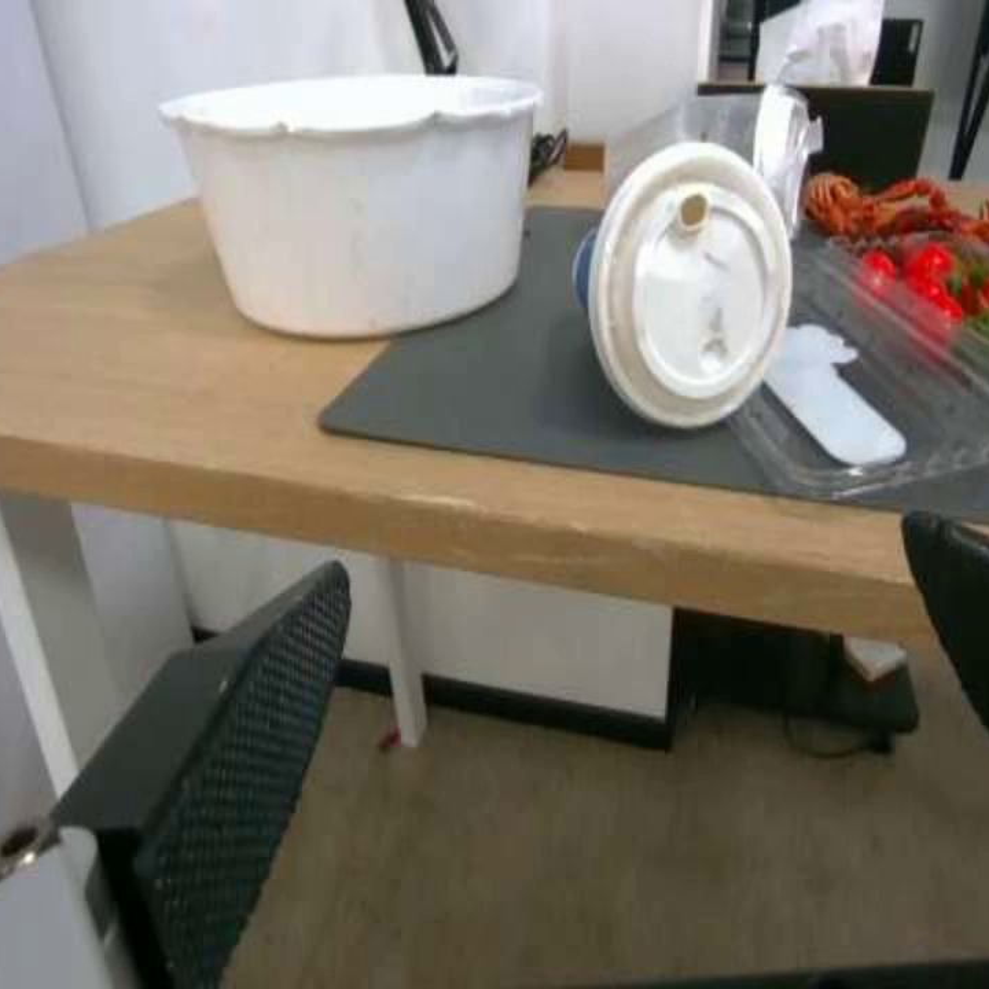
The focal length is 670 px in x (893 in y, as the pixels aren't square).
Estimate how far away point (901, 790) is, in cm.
108.5
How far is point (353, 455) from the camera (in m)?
0.29
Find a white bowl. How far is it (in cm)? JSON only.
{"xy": [361, 197], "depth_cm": 34.4}
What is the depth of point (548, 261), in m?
0.50
